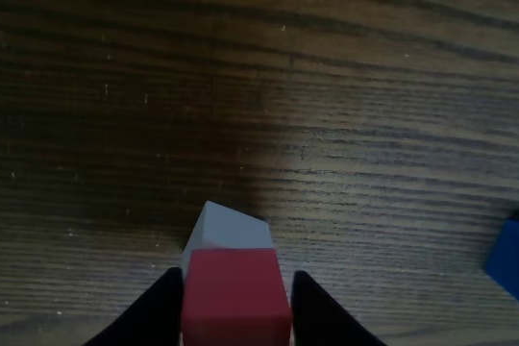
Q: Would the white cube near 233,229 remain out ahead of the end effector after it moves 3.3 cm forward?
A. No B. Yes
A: A
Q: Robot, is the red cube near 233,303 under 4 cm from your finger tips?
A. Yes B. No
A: A
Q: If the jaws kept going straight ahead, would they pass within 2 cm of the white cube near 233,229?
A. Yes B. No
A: A
